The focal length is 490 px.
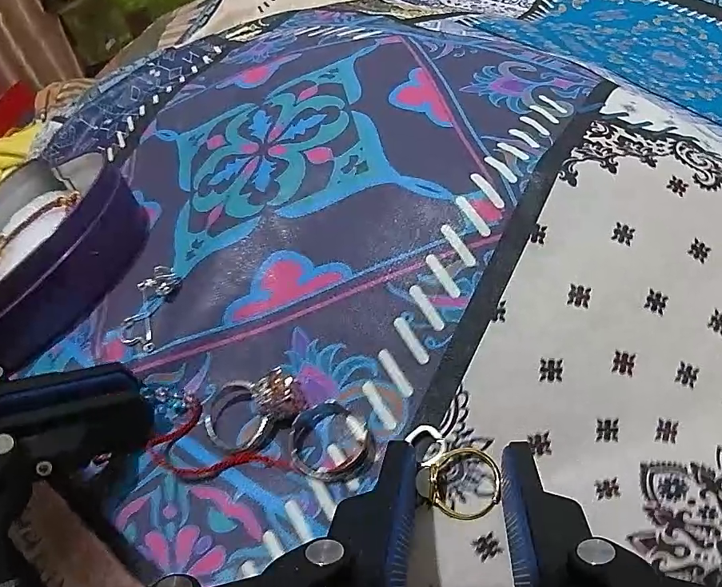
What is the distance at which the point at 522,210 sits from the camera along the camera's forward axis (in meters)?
0.138

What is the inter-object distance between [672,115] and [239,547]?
0.215 meters

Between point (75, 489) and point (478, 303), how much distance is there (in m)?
0.138

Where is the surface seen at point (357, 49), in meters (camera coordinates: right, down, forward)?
(-0.006, -0.114, 0.211)

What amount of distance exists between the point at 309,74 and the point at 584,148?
123mm

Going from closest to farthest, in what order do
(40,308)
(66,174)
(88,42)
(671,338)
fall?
(671,338) < (40,308) < (66,174) < (88,42)

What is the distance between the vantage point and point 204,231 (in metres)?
0.174

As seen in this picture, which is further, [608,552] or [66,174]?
[66,174]

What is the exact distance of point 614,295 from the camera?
0.123m

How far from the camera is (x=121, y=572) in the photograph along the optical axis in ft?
0.363

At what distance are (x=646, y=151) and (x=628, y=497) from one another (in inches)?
4.38

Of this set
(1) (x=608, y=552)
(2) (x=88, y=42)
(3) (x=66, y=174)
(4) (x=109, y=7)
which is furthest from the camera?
(2) (x=88, y=42)

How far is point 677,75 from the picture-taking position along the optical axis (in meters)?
0.283

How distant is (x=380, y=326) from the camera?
13.8 centimetres

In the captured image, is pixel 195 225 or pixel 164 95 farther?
pixel 164 95

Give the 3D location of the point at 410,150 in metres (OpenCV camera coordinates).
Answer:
(0.015, -0.047, 0.159)

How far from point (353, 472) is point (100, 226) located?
0.126m

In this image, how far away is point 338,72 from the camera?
19.8cm

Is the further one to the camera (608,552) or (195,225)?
(195,225)

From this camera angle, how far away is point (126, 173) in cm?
21.9

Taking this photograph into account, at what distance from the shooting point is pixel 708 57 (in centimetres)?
30.5

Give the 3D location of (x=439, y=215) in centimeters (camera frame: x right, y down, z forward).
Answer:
(2.3, -2.3, 14.3)

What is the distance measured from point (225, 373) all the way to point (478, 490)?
80 millimetres
